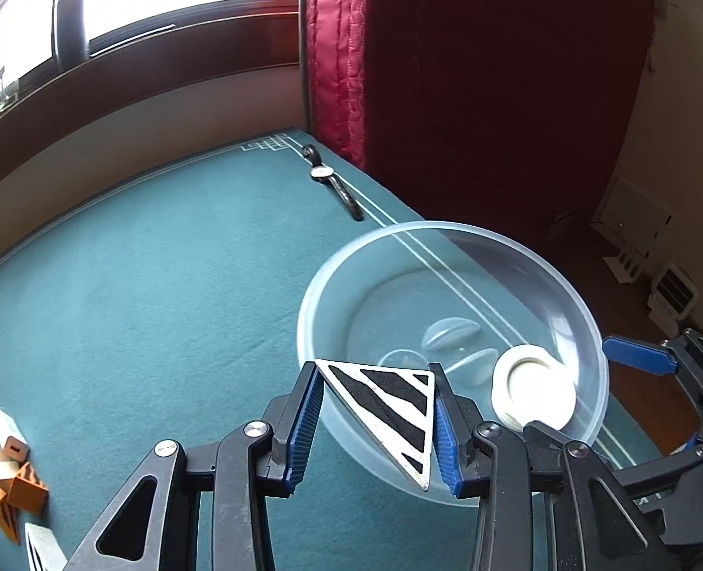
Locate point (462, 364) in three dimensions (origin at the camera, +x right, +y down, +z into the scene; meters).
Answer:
(0.079, 0.056, 0.206)

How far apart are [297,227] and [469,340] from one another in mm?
199

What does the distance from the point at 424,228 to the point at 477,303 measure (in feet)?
0.27

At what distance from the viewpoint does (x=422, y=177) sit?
1.459 feet

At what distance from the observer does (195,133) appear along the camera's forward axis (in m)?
0.46

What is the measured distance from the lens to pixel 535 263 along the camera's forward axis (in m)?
0.24

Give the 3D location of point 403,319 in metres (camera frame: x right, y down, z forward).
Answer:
(0.040, 0.027, 0.236)

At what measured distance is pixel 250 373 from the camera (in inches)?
7.85

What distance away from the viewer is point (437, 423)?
0.289 feet

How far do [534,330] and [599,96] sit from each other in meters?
0.95

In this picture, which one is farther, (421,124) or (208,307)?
(421,124)

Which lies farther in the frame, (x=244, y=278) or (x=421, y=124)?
(x=421, y=124)

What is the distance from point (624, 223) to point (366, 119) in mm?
1845

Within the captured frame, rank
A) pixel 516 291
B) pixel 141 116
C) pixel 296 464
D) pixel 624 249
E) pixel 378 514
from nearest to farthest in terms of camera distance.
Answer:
1. pixel 296 464
2. pixel 378 514
3. pixel 516 291
4. pixel 141 116
5. pixel 624 249

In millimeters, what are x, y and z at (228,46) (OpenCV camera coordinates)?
(-219, -410, 383)

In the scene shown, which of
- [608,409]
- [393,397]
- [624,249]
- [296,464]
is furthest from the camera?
[624,249]

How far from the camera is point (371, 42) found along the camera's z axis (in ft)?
0.93

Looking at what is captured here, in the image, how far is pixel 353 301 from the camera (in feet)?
0.79

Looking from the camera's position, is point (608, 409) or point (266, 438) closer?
point (266, 438)

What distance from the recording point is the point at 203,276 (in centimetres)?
25.9

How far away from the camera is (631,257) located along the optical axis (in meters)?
1.25

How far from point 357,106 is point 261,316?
0.29 m

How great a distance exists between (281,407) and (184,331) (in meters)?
0.17
